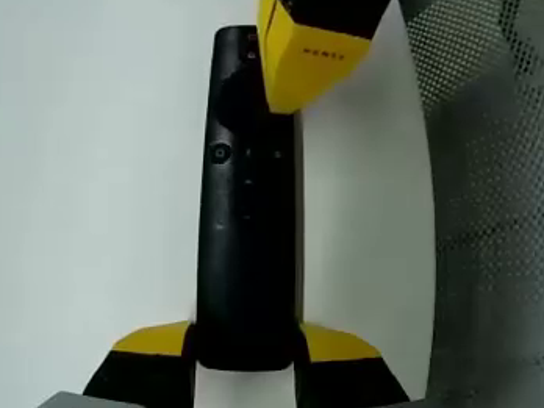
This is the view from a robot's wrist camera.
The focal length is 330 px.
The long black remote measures 4cm across.
